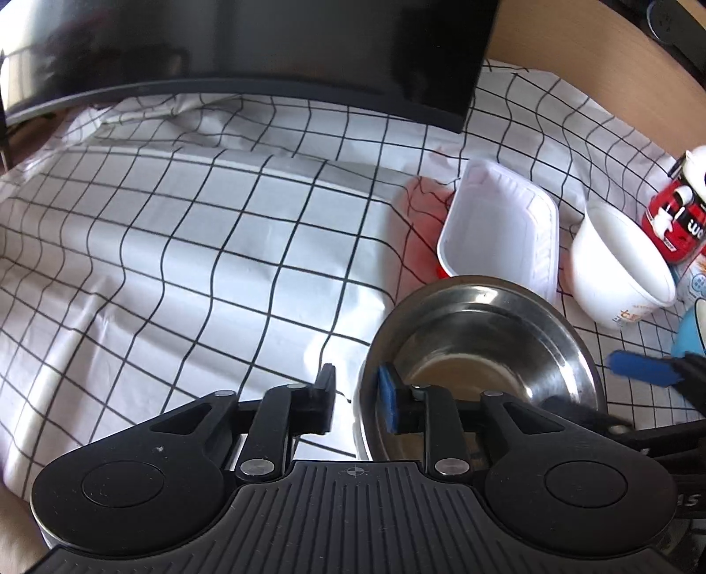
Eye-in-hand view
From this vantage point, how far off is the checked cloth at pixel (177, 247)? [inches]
9.3
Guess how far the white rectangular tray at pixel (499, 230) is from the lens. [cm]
33.9
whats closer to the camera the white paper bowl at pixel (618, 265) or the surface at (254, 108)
white paper bowl at pixel (618, 265)
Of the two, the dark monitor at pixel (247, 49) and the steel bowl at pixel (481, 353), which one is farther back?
dark monitor
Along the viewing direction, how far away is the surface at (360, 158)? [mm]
369
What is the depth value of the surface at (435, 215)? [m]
0.324
